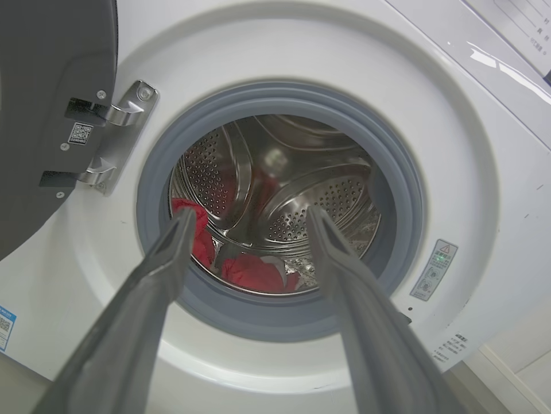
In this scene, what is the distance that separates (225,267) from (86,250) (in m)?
0.289

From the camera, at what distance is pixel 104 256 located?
364 mm

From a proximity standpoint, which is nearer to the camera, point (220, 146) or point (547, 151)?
point (547, 151)

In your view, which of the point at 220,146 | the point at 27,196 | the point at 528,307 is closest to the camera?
the point at 27,196

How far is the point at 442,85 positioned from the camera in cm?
27.0

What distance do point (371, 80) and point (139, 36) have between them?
22.4 centimetres

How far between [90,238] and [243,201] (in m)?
0.447

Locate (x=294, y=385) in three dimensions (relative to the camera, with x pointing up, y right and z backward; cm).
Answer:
(-26.3, 2.7, -42.3)

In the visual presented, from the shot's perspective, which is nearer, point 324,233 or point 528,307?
point 324,233

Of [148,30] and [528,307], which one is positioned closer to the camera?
[148,30]

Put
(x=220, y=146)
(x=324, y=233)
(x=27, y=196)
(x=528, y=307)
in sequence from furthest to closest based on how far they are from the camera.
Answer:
1. (x=220, y=146)
2. (x=528, y=307)
3. (x=27, y=196)
4. (x=324, y=233)

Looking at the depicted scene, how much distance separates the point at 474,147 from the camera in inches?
11.48

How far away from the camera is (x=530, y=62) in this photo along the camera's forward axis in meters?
0.260

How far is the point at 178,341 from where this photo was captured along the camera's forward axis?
1.363 ft

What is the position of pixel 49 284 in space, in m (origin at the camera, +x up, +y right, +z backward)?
(-0.106, -0.310, -0.362)

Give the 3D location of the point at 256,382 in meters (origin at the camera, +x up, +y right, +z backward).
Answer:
(-0.263, -0.028, -0.426)

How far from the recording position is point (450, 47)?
25.4cm

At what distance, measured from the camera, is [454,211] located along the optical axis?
0.325 meters

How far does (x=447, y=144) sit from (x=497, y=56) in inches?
3.39

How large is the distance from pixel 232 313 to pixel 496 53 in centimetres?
42.3

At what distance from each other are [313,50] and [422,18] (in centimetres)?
9.7

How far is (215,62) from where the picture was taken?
10.76 inches

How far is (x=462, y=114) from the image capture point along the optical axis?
0.279m
